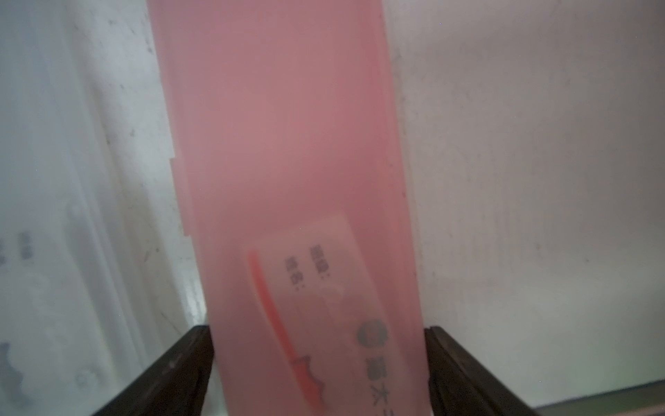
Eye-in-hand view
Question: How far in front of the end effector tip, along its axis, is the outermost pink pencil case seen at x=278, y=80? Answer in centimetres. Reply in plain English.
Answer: Along the tool axis, the outermost pink pencil case seen at x=278, y=80 sits beyond the tool tip by 4.1 cm.

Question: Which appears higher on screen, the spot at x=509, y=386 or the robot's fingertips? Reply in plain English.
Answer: The robot's fingertips are higher in the image.

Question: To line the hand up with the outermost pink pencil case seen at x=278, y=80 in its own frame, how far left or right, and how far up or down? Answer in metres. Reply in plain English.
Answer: Aligning the claw with the outermost pink pencil case seen at x=278, y=80 in the end effector's frame takes 0.019 m left and 0.089 m up.

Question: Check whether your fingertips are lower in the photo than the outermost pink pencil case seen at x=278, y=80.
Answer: Yes.

